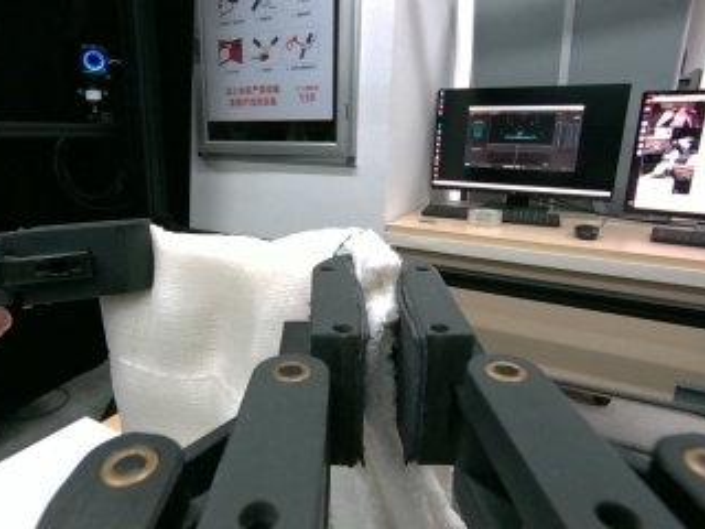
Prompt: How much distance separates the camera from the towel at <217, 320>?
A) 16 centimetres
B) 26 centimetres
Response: A

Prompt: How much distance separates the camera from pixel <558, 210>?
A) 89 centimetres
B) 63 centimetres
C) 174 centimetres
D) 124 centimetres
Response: C

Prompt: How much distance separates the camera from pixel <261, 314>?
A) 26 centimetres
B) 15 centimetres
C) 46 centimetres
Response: B

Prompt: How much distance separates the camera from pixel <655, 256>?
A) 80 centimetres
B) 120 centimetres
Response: B

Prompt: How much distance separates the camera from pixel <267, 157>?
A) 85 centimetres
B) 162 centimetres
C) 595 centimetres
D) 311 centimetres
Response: B

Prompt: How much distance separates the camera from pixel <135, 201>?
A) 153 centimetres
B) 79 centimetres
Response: A

